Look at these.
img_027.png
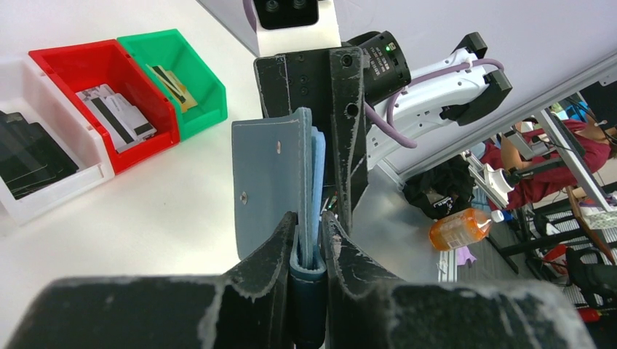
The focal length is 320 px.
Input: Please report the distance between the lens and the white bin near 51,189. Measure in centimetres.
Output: It's 38.0 centimeters away.
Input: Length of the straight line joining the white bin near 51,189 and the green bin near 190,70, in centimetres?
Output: About 32.1 centimeters, straight-line.
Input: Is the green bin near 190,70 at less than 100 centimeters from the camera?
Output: Yes.
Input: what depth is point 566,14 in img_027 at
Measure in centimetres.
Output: Depth: 62.2 centimeters.
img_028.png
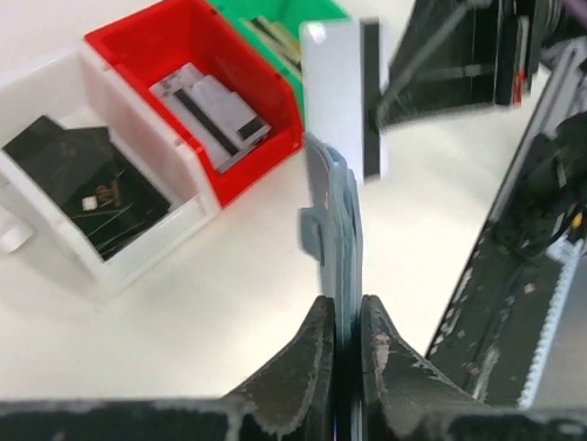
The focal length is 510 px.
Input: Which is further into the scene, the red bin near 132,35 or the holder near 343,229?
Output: The red bin sits farther back.
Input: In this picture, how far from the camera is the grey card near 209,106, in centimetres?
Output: The grey card near 209,106 sits about 52.4 centimeters away.
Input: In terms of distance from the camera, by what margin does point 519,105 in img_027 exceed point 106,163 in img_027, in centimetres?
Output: Roughly 33.2 centimeters.
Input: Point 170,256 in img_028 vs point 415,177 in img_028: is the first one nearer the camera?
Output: Yes.
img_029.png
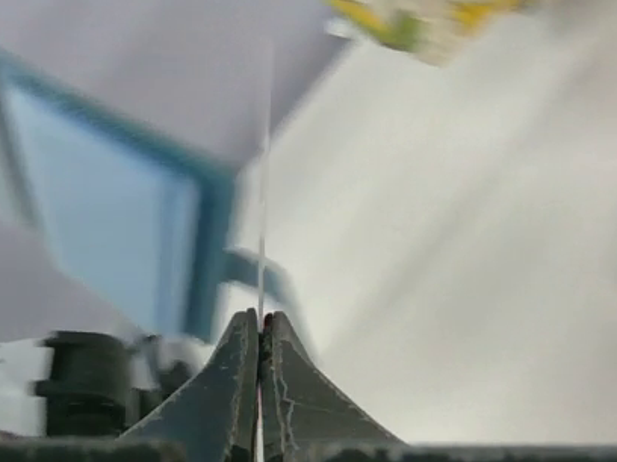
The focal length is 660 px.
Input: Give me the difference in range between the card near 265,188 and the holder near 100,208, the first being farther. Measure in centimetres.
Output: 52.3 centimeters more distance.
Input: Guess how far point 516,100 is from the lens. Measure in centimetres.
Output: 52.0 centimeters or so.
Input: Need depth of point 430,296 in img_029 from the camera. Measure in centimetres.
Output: 47.1 centimeters or so.
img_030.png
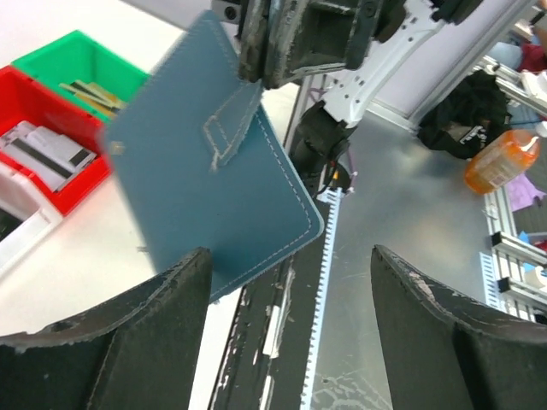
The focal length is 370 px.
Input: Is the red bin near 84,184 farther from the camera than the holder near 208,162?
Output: Yes.
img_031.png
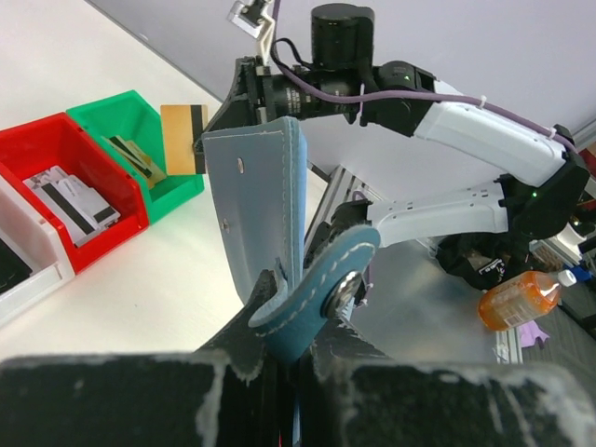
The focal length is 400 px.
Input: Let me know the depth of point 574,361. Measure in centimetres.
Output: Estimated at 283.5 centimeters.
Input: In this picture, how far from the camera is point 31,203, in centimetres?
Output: Close to 43.6 centimeters.
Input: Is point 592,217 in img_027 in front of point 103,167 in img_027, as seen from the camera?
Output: No.
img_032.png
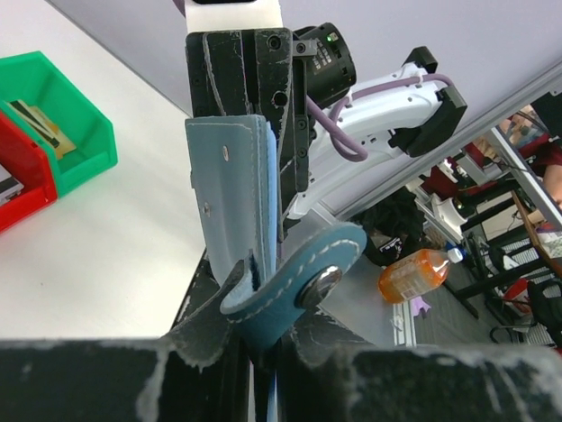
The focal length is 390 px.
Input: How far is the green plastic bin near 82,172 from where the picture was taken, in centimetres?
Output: 52.7 centimeters.
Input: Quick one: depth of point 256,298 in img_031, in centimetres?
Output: Depth: 11.1 centimeters.
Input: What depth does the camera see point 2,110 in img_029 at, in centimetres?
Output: I'd say 19.4 centimeters.
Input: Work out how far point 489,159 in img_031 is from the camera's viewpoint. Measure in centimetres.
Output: The camera is 49.3 centimeters from point 489,159 in img_031.
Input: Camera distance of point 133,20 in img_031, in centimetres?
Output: Looks like 86.9 centimeters.
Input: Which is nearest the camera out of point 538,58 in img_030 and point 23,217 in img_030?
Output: Point 23,217 in img_030 is in front.
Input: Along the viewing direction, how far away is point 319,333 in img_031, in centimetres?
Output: It's about 8.6 centimeters away.
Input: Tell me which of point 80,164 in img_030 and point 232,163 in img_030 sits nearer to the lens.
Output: That would be point 232,163 in img_030.
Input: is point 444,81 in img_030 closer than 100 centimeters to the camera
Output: Yes.
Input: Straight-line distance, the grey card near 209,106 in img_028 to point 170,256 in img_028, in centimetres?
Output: Looks like 15.6 centimeters.
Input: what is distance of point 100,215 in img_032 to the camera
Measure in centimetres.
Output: Looks like 55.7 centimeters.
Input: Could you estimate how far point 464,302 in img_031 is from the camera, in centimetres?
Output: Looks like 92.2 centimeters.
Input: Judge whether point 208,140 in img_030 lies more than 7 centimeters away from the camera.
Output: Yes.
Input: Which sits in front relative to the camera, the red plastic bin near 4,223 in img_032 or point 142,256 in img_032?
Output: The red plastic bin near 4,223 in img_032, by the look of it.
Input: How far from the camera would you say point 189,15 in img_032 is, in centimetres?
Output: 22.7 centimeters from the camera.
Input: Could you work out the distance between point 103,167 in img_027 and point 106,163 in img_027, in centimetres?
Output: Looks like 0.7 centimeters.
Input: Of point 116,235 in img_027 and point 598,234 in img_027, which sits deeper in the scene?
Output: It would be point 598,234 in img_027.
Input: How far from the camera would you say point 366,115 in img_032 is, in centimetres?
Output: Point 366,115 in img_032 sits about 42.2 centimeters away.
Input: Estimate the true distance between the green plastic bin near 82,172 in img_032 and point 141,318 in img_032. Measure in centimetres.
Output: ~21.7 centimeters
